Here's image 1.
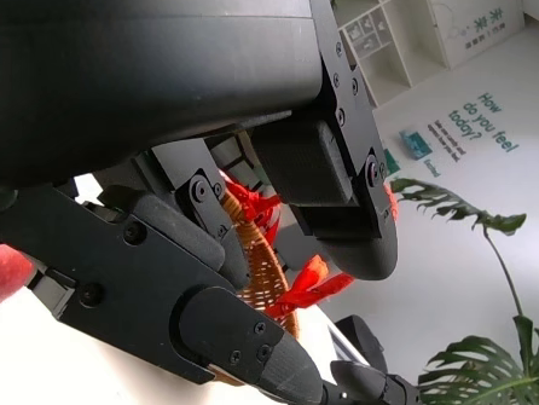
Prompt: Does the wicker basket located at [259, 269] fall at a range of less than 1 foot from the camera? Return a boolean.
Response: false

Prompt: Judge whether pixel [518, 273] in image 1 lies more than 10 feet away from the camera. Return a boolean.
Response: false

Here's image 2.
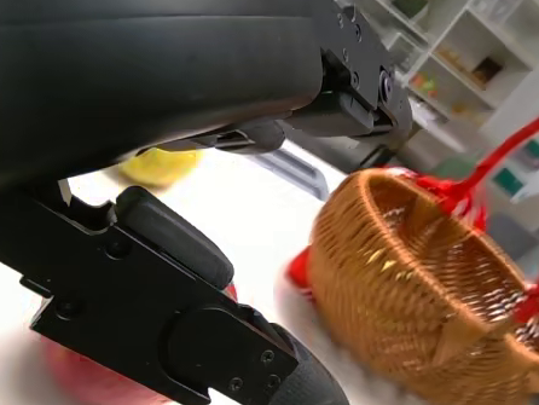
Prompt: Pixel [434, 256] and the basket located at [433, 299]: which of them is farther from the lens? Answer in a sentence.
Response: It's pixel [434, 256].

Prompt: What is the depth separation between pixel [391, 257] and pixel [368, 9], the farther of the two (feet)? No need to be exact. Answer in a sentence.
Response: It's 10 feet deeper.

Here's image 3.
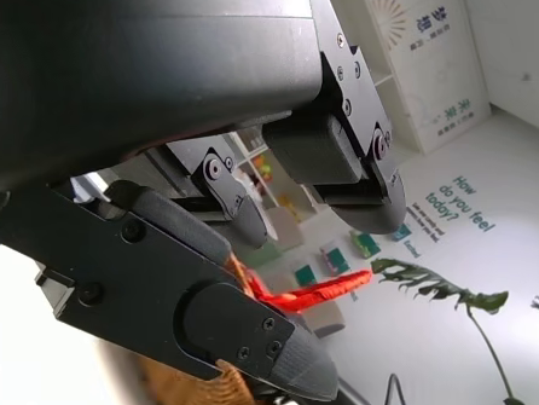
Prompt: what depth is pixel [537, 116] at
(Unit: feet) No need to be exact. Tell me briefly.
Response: Maybe 11 feet.

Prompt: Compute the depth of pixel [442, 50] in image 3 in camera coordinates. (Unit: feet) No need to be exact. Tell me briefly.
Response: 12 feet, roughly.

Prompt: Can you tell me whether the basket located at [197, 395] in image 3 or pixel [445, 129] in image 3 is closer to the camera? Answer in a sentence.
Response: The basket located at [197, 395] in image 3 is closer to the camera.

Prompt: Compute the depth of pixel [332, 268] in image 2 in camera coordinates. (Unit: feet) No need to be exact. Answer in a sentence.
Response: It's about 1 foot away.

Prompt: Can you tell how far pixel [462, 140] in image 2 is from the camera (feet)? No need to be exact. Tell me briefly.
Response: Around 11 feet.

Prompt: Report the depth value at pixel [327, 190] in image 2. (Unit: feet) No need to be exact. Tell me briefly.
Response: About 2 feet.

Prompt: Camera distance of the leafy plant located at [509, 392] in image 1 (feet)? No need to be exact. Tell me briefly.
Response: About 5 feet.

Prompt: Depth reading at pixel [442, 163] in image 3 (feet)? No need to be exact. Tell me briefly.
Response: About 13 feet from the camera.

